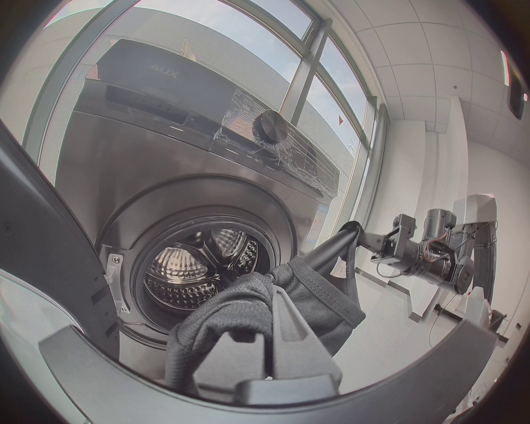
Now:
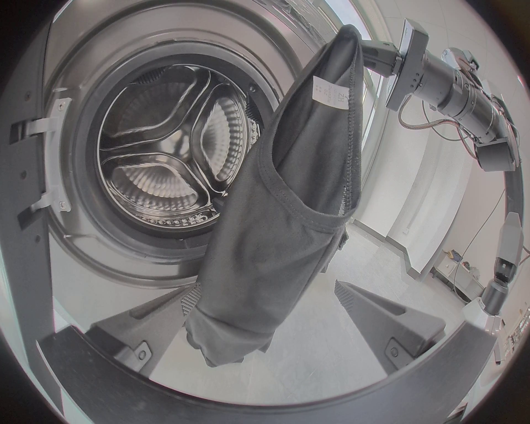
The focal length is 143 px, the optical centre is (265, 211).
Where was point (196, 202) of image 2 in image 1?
[206, 273]
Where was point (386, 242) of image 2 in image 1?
[389, 287]
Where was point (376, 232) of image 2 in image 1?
[378, 279]
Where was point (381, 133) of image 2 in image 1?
[376, 182]
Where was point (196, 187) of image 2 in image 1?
[207, 264]
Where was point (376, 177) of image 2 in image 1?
[374, 225]
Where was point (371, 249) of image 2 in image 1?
[371, 298]
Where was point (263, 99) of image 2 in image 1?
[257, 239]
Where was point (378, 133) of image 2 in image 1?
[374, 183]
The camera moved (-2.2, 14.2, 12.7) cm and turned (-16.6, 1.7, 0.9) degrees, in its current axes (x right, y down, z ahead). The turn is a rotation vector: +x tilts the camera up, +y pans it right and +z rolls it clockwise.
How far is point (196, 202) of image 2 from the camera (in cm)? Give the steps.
Match in image 1: (206, 273)
Lens distortion: too large to triangulate
Depth: about 49.5 cm
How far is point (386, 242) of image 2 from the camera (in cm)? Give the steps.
Match in image 1: (389, 287)
Lens distortion: too large to triangulate
Depth: about 191.1 cm
